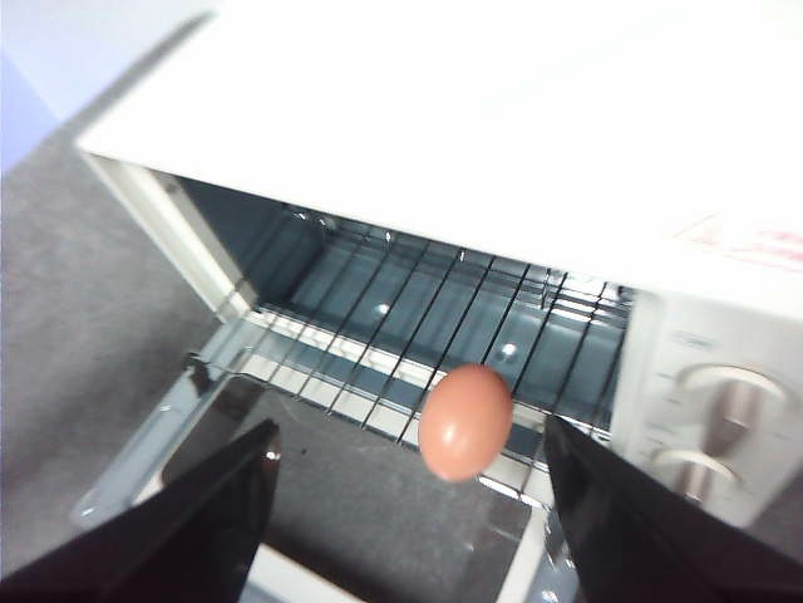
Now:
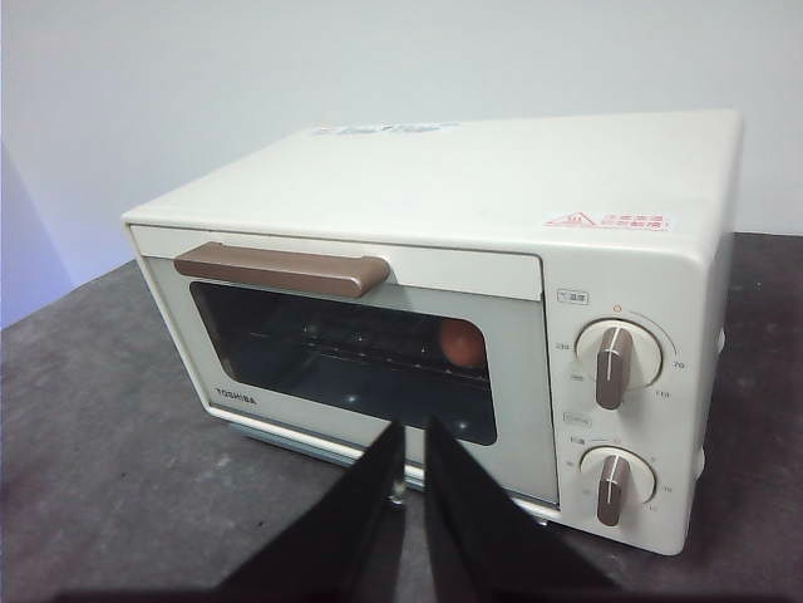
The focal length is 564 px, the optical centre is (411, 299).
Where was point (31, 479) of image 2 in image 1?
[58, 394]
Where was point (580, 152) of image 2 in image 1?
[697, 62]
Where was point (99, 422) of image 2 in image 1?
[113, 324]
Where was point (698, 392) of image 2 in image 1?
out of view
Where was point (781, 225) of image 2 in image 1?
out of view
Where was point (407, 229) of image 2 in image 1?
[469, 227]
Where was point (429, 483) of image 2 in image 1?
on the gripper
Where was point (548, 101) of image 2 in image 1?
out of view
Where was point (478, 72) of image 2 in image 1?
out of view
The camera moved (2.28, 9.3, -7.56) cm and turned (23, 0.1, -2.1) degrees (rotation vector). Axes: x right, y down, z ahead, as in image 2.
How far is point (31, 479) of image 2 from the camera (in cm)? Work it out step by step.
In image 1: (58, 394)
Lens distortion: small
Without the rotation = (58, 394) rotated by (-23, -0.1, 2.1) degrees = (-10, 643)
Shift in y = 643 - 479 = 164 px
Pixels from centre = 643 - 299 = 344 px
Depth = (focal length * move down - pixels from centre * move ahead) / shift = (564 * 9.3 - 344 * (-7.56)) / 164 = (5245.2 - (-2600.64)) / 164 = 7845.84 / 164 = 47.8 cm
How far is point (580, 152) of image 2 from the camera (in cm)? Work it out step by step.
In image 1: (697, 62)
Lens distortion: small
Without the rotation = (697, 62) rotated by (-23, -0.1, 2.1) degrees = (678, 311)
Shift in y = 311 - 152 = 159 px
Pixels from centre = 311 - 299 = 12 px
Depth = (focal length * move down - pixels from centre * move ahead) / shift = (564 * 9.3 - 12 * (-7.56)) / 159 = (5245.2 - (-90.72)) / 159 = 5335.92 / 159 = 33.6 cm
